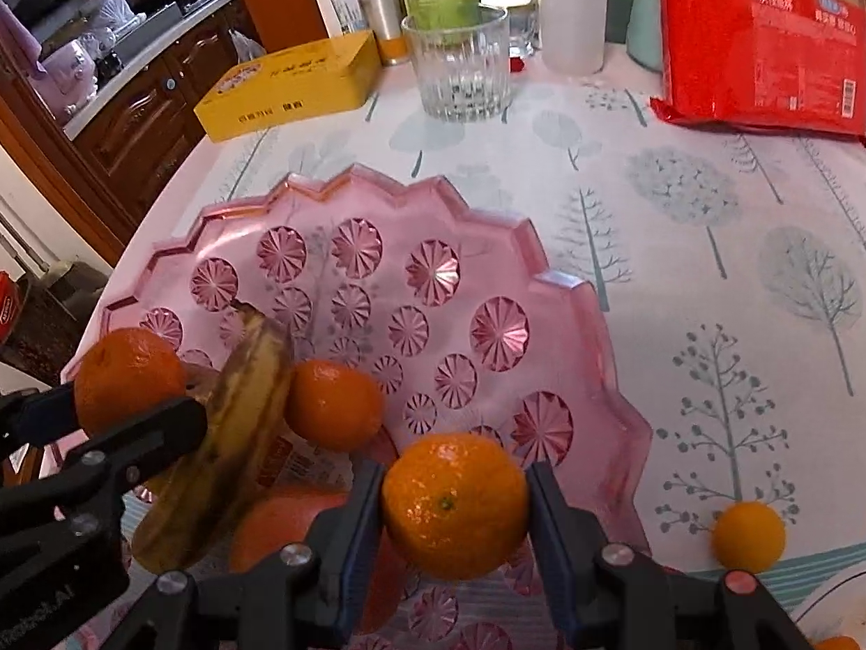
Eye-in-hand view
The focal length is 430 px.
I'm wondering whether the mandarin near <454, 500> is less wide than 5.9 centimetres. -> yes
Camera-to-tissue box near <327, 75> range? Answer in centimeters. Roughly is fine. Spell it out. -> thirty-one centimetres
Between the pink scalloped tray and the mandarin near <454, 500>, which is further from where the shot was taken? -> the pink scalloped tray
